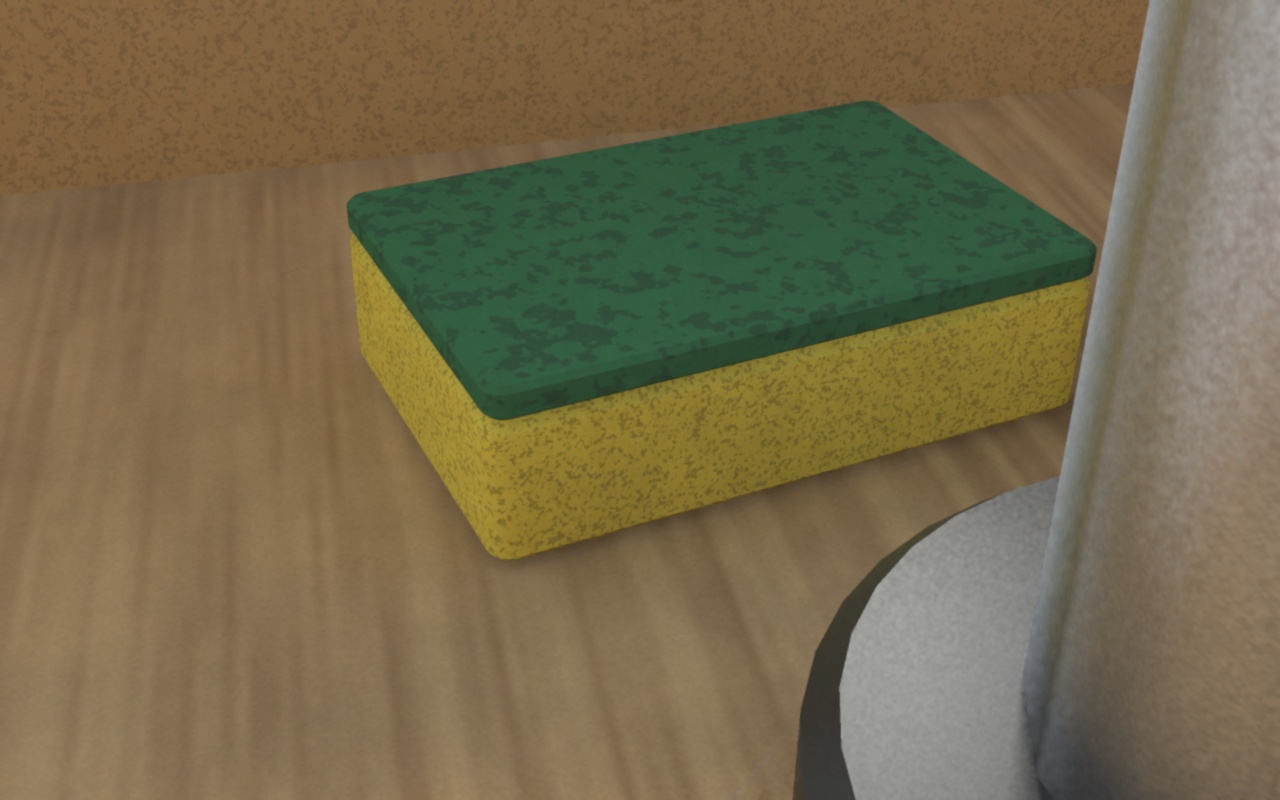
Compute the depth difference, the point at <83, 357> minus the sponge located at <707, 316>. Tell me briefly.
Answer: I'd say 5.1 centimetres.
Compute the depth difference, the point at <729, 444> minus the point at <912, 594>. Tell me briefly.
Answer: I'd say 6.5 centimetres.
Compute the depth difference, the point at <426, 126> minus the point at <572, 643>. Tell me briefly.
Answer: I'd say 14.1 centimetres.
